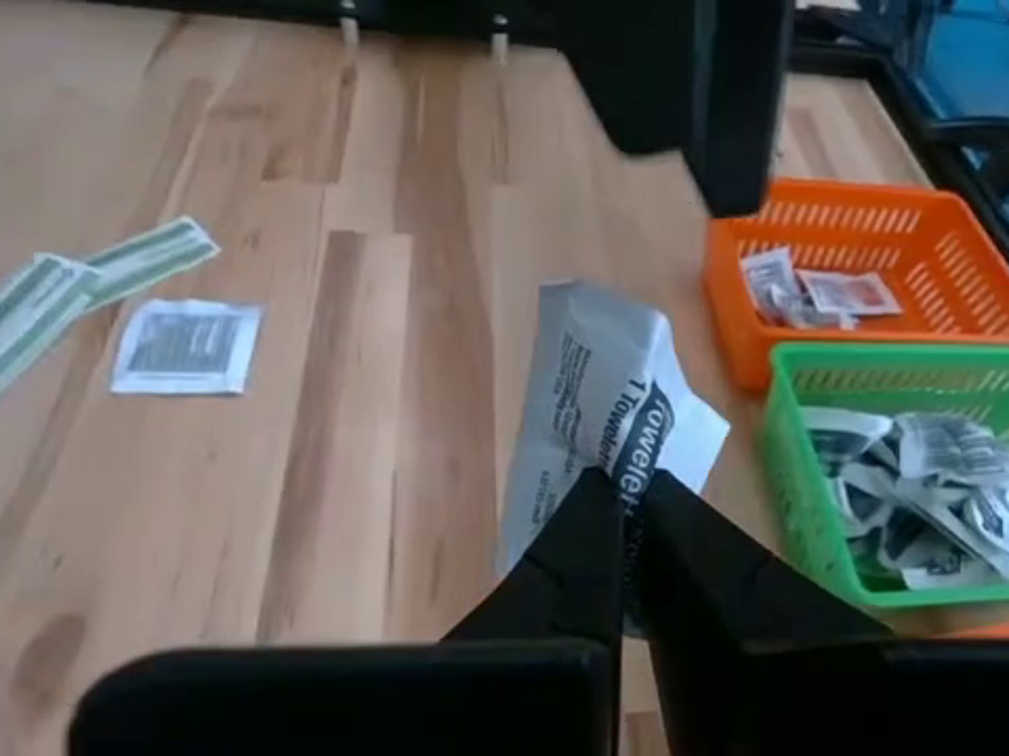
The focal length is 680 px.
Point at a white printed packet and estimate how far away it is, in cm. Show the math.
Location: (186, 353)
Edges: (120, 347), (253, 347)
Size in pixels = 253 - 120 = 133 px
Actual size ≈ 5.7 cm
Distance = focal length × actual size / size in pixels = 680 × 5.7 / 133 = 29.1 cm
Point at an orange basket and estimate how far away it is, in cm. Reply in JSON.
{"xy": [900, 232], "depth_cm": 39.1}
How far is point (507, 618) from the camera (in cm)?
6.1
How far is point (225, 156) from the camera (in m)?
0.39
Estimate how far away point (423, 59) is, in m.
0.48
